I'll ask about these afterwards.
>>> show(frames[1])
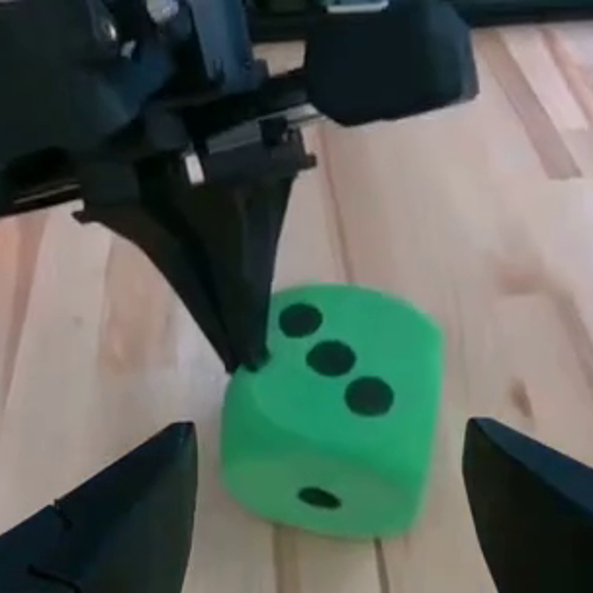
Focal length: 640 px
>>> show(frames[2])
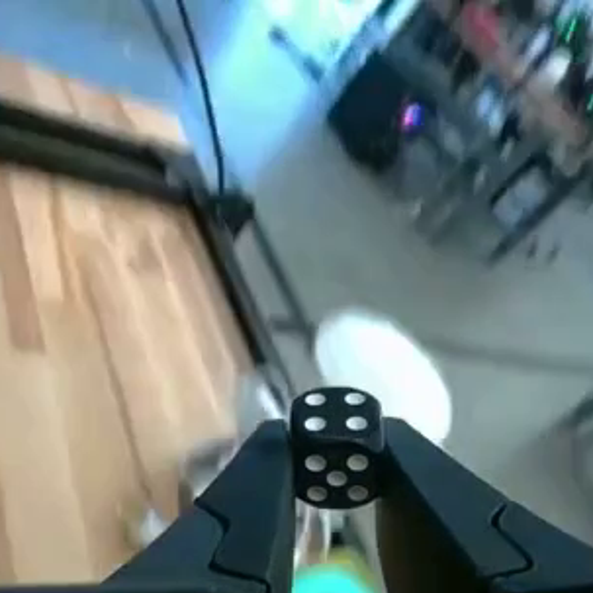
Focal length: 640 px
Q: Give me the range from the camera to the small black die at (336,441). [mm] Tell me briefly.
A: Maybe 97 mm.
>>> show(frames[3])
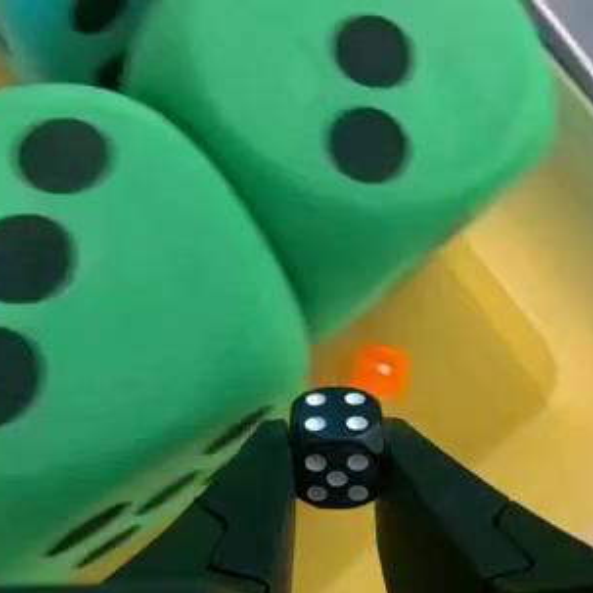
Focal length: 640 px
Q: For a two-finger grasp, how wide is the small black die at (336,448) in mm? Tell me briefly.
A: 14 mm or so.
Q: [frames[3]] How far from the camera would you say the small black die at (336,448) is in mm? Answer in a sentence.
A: The camera is 96 mm from the small black die at (336,448).
